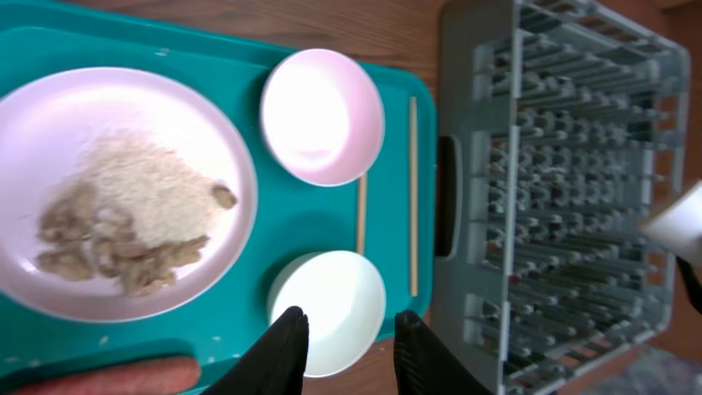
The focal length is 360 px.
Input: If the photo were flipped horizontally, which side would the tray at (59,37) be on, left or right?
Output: Right.
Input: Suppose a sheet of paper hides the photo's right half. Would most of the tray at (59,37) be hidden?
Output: No.
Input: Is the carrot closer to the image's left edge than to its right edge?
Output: Yes.
